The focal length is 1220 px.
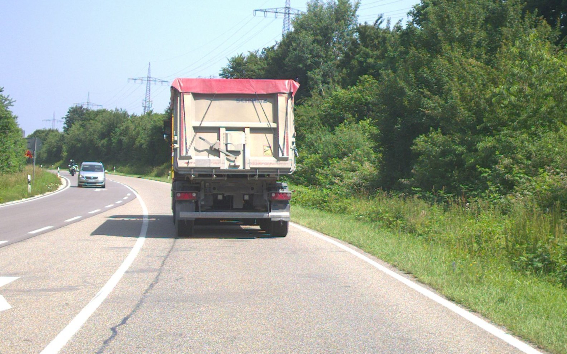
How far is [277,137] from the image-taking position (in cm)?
2506

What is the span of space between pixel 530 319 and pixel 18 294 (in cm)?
593

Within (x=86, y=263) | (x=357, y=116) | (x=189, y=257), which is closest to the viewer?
(x=86, y=263)

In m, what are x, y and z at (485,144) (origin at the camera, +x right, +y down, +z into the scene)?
(5.99, -0.95, 36.28)

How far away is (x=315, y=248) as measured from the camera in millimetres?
22449

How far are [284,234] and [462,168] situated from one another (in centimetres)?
1272

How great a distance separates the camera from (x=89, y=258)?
760 inches

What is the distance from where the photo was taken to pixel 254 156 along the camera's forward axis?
2491 cm

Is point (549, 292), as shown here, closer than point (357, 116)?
Yes

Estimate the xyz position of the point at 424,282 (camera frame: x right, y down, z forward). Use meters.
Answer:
(1.92, 1.43, 16.58)

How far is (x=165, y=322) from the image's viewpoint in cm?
1212

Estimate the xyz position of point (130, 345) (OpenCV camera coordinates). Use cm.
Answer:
(-132, 145, 1057)

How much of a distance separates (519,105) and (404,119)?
26.8 feet

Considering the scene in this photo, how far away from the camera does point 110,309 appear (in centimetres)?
1302

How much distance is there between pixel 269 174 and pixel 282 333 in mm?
13636

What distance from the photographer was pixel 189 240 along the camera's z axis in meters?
24.5

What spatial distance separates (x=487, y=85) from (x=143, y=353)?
3023cm

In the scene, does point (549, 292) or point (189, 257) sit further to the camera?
point (189, 257)

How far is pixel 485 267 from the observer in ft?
61.2

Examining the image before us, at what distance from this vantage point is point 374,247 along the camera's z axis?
76.1 feet

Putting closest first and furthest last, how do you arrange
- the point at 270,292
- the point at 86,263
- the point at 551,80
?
the point at 270,292 → the point at 86,263 → the point at 551,80

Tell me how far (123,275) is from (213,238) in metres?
8.07

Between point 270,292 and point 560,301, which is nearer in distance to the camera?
point 560,301
